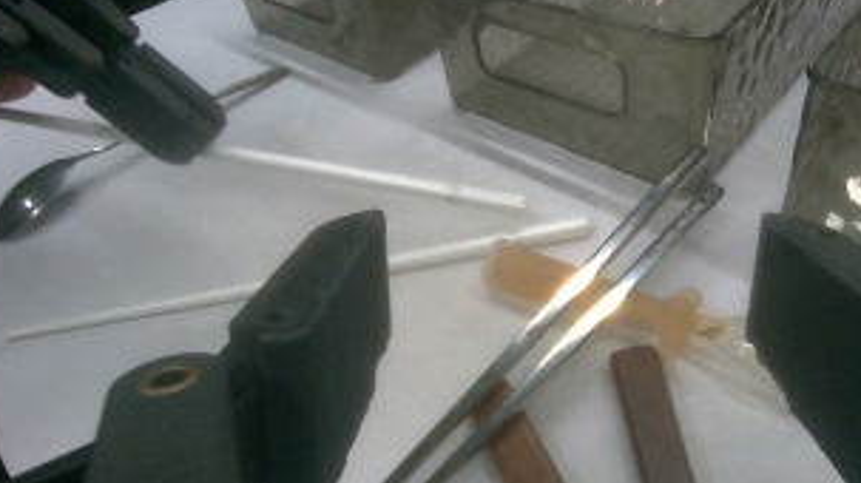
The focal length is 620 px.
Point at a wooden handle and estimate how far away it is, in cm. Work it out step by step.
Position in the image: (663, 473)
Opposite edges: (637, 458), (684, 445)
Span in the image = sqrt((684 - 637)^2 + (458 - 445)^2) = 49 px
Actual span ≈ 1.4 cm
Distance from the camera = focal length * actual span / span in the image = 620 * 1.4 / 49 = 17.7 cm
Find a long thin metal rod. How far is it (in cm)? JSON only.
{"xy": [646, 208], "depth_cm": 23.5}
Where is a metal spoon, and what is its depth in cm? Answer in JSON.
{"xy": [35, 191], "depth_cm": 31.5}
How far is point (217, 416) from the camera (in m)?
0.058
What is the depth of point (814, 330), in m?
0.083
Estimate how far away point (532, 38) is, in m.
0.273
